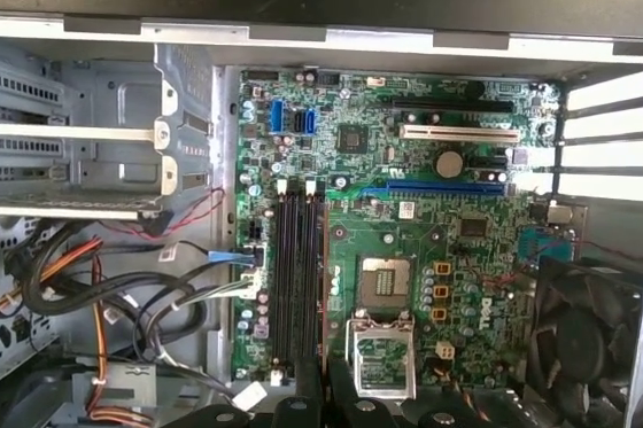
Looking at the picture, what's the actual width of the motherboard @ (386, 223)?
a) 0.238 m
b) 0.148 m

a

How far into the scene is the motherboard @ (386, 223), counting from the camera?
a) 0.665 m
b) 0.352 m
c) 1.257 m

b

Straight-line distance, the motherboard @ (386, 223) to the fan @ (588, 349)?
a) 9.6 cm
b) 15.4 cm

b

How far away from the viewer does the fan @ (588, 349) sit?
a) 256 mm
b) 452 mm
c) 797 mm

a

